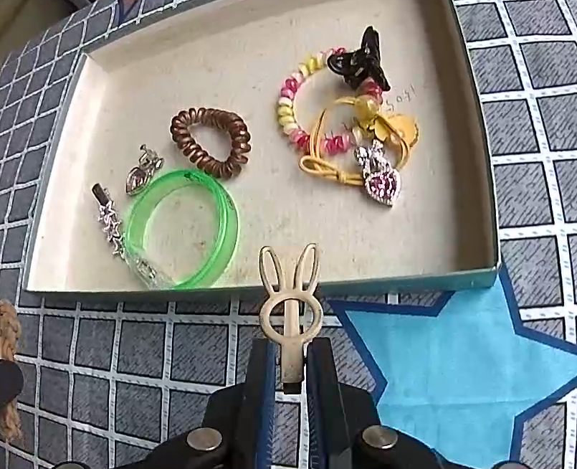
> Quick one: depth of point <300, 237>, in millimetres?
Approx. 234 mm.
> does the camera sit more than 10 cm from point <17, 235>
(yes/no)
Yes.
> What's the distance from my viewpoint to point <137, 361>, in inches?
Approx. 10.0 in.
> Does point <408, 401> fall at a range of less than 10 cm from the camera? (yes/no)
No.
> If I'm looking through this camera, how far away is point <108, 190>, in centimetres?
Approx. 30.6 cm.
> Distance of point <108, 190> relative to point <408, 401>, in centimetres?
Approx. 24.7 cm.
